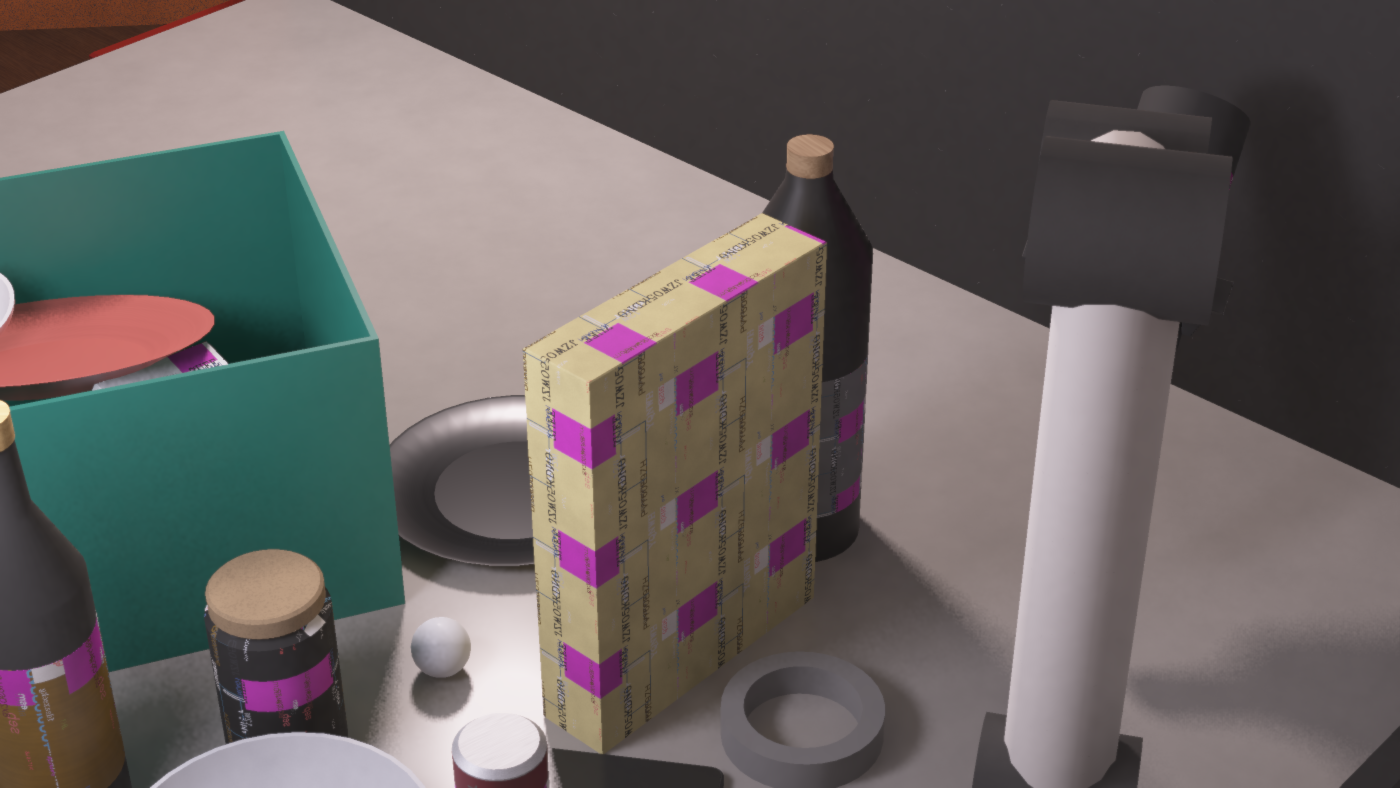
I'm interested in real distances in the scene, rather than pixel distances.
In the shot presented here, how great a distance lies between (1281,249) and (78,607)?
0.891 meters

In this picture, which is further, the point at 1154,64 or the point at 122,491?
the point at 1154,64

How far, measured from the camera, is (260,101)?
2.147 meters

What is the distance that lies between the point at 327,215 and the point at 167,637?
0.593 meters

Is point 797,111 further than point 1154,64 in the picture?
Yes

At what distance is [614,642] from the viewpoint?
136.0 centimetres

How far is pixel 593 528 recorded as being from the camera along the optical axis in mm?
1296

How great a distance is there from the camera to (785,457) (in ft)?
4.682

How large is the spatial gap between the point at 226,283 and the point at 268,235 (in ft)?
0.165

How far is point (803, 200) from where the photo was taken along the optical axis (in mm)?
1422

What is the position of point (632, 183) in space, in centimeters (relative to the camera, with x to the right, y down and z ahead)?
(-6.2, -19.3, 201.2)

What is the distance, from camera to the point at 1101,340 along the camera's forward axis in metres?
1.046

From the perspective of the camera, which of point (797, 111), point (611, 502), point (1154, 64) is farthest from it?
point (797, 111)

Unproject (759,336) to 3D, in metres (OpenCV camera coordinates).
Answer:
(0.037, -0.035, 1.349)

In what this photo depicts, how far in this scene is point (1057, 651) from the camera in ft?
3.749

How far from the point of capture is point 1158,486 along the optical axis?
5.362ft

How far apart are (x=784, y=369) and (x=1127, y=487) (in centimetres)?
34.2
